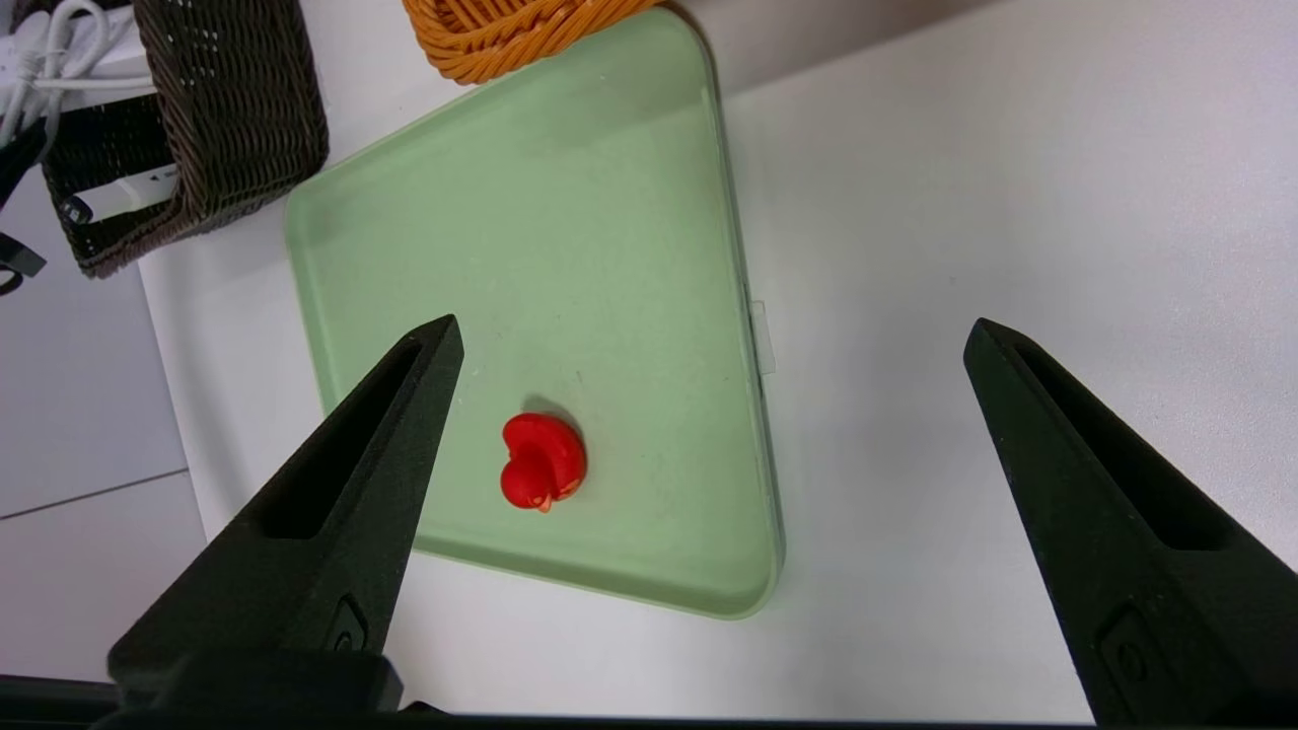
Does the red rubber duck need to move down or up in the image so that it reaches the green tray at column 529, row 216?
A) down
B) up
Answer:
B
The spot occupied by the dark basket at column 231, row 118 is where the green tray at column 529, row 216 needs to end up; what move in the camera's left/right, up/down and forward/back directions gets it there?
A) 0.187 meters to the left; 0.070 meters down; 0.045 meters forward
B) 0.187 meters to the left; 0.070 meters up; 0.045 meters forward
C) 0.187 meters to the right; 0.070 meters up; 0.045 meters forward
D) 0.187 meters to the right; 0.070 meters down; 0.045 meters forward
Answer:
B
To put the dark basket at column 231, row 118 where the red rubber duck is, should it go right or left in the photo?
A) left
B) right
Answer:
B
Looking at the gripper camera image, is the red rubber duck wider than 0.023 meters?
A) Yes
B) No
Answer:
A
